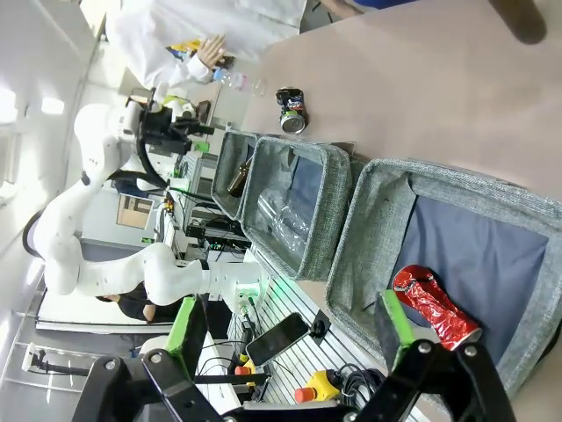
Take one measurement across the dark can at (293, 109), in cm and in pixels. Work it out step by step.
True size ≈ 5.6 cm
Edges: (281, 112), (304, 108)
Size in pixels = √((304 - 281)² + (112 - 108)²) = 23 px
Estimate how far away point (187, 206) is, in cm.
237.7
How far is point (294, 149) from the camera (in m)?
0.704
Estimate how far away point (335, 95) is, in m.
0.636
